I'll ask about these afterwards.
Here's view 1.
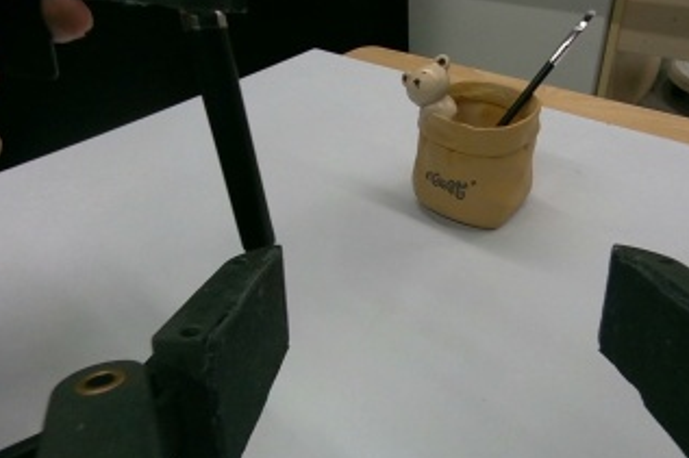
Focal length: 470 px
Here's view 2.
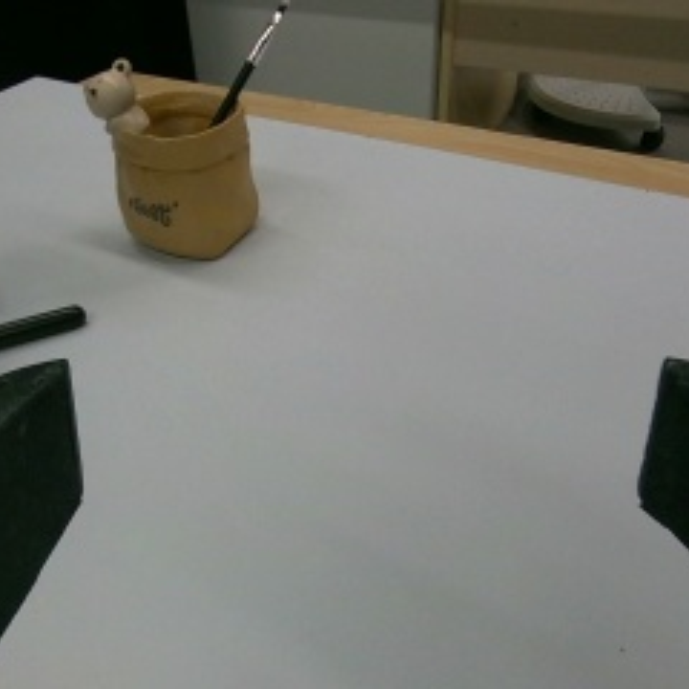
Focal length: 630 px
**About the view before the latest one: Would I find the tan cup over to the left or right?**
right

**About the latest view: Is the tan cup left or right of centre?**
left

